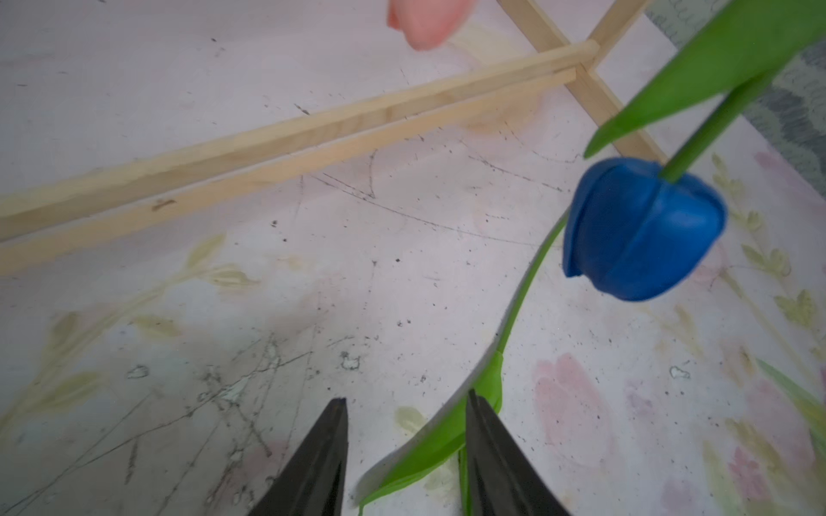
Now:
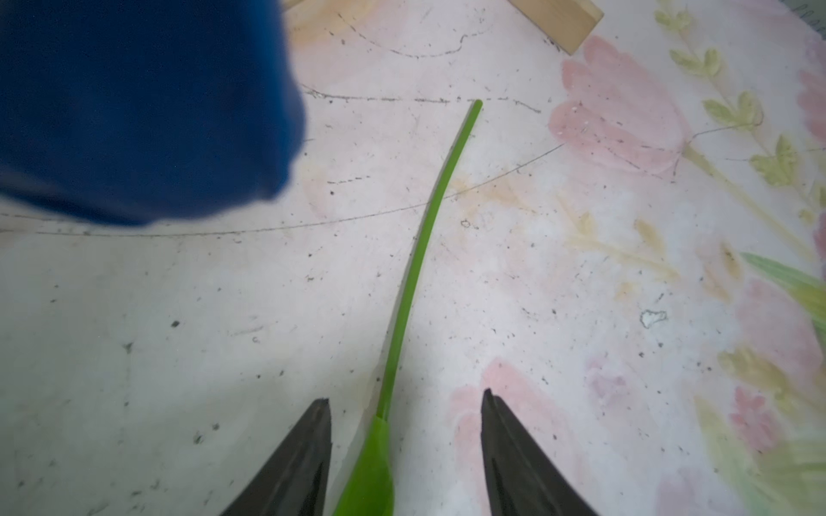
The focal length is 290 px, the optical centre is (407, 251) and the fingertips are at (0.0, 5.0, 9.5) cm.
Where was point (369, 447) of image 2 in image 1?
[491, 366]
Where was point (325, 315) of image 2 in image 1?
[473, 286]
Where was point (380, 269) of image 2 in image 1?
[507, 273]
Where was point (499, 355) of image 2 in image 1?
[570, 352]
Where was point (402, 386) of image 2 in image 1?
[510, 343]
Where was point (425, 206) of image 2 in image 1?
[539, 247]
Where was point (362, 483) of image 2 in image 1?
[485, 382]
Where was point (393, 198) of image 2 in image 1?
[521, 236]
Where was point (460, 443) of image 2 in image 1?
[538, 393]
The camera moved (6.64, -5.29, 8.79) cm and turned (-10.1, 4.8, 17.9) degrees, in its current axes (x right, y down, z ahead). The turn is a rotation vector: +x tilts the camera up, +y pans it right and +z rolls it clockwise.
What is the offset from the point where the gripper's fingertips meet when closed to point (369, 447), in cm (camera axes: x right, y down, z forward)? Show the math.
In image 1: (491, 366)
Lens distortion: small
Corrected for the turn = (491, 366) rotated by (10.1, -4.8, -17.9) degrees = (484, 284)
Shift in y = 284 - 447 = -163 px
Pixels from centre = 284 - 251 = 33 px
Depth = (focal length × move down - pixels from centre × move ahead) / shift = (290 × (-5.29) - 33 × 8.79) / (-163) = (-1534.1 - 290.07) / (-163) = -1824.17 / (-163) = 11.2 cm
Right of the camera ≈ -1.4 cm
Down from the camera ≈ 7.1 cm
Offset = (right, down, depth) - fingertips = (-1.4, 7.1, 11.2) - (0.0, 5.0, 9.5) = (-1.4, 2.1, 1.7) cm
Would the fingertips close on that exact spot? no
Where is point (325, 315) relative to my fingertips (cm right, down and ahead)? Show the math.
In image 1: (473, 286)
Lens distortion: small
Corrected for the turn = (473, 286) rotated by (10.1, -4.8, -17.9) degrees = (448, 217)
Shift in x = 448 - 325 = 123 px
Pixels from centre = 448 - 407 = 41 px
Depth = (focal length × move right - pixels from centre × move ahead) / shift = (290 × 6.64 - 41 × 8.79) / 123 = (1925.6 - 360.39) / 123 = 1565.21 / 123 = 12.7 cm
Right of the camera = (x - centre x) × depth / focal length = (325 - 407) × 12.7 / 290 = -3.6 cm
Down from the camera = (y - centre y) × depth / focal length = (315 - 251) × 12.7 / 290 = 2.8 cm
Offset = (right, down, depth) - fingertips = (-3.6, 2.8, 12.7) - (0.0, 5.0, 9.5) = (-3.6, -2.2, 3.2) cm
Would the fingertips close on that exact spot? no
